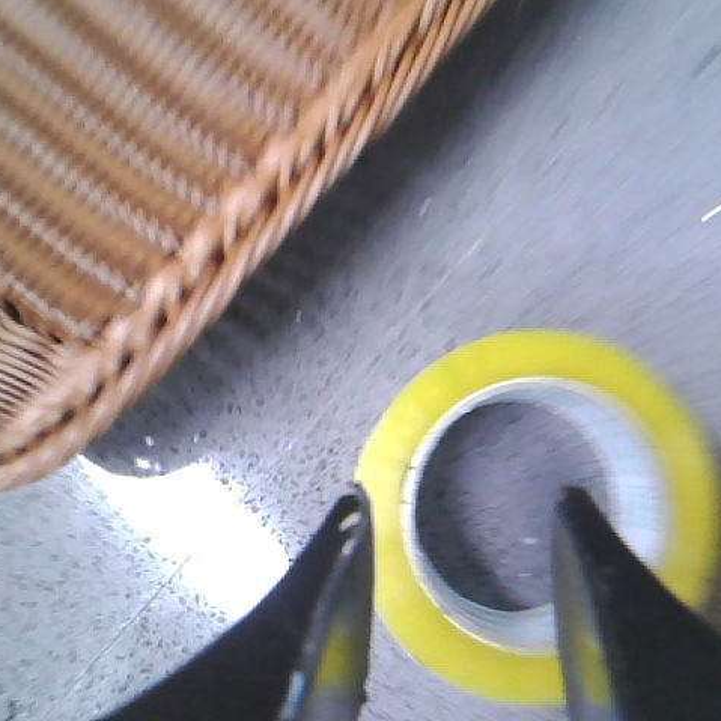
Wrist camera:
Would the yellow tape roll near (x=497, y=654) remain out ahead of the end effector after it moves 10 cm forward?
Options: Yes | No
No

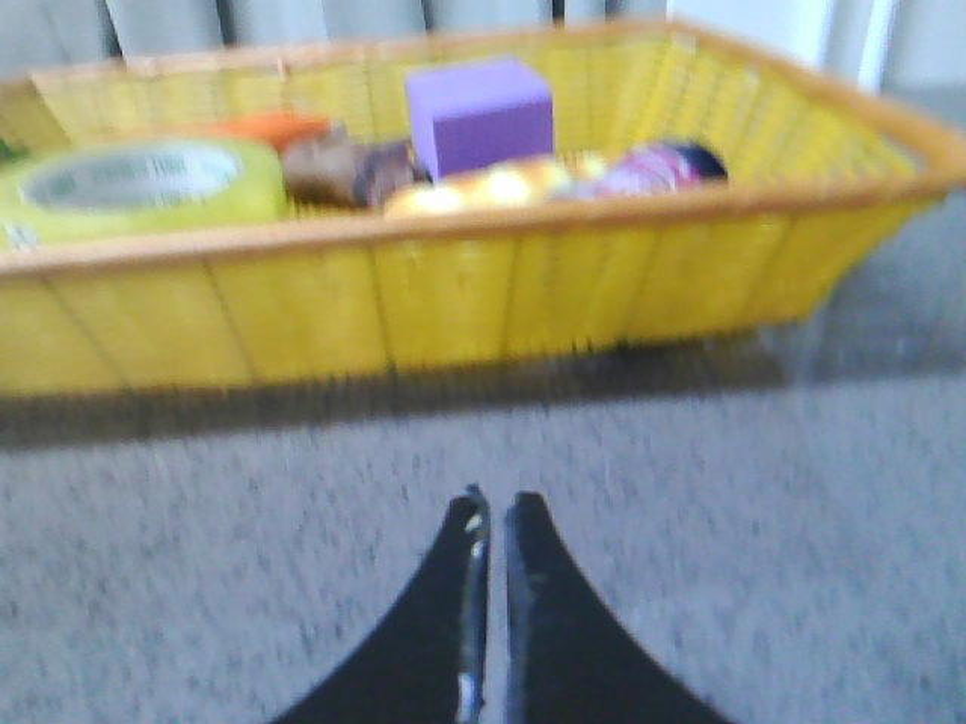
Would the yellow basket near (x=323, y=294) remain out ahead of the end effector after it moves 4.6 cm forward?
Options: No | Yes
Yes

